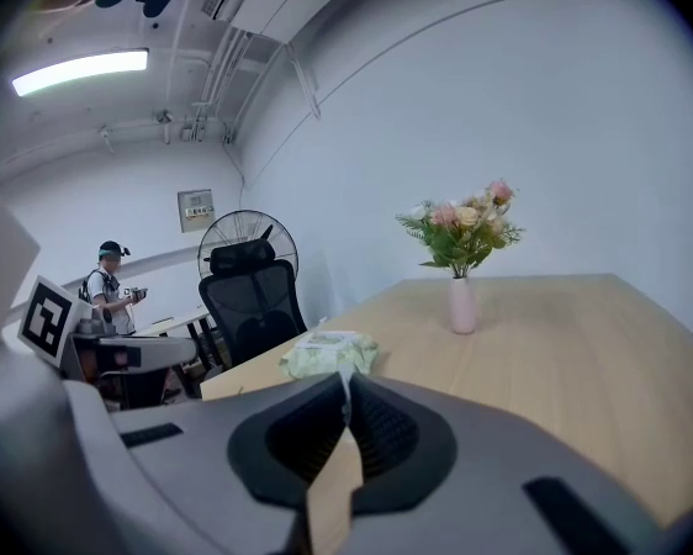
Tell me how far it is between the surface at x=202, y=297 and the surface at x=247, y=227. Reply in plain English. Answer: Straight line: 25.2 inches.
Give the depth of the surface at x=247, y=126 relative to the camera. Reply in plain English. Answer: I'd say 76.2 inches.
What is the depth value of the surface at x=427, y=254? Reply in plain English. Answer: It's about 35.2 inches away.
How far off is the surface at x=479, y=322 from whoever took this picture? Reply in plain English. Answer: I'd say 15.0 inches.
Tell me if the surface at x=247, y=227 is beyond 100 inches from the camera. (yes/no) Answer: No.
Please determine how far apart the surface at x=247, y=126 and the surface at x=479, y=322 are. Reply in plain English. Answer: About 121.6 inches, straight-line.
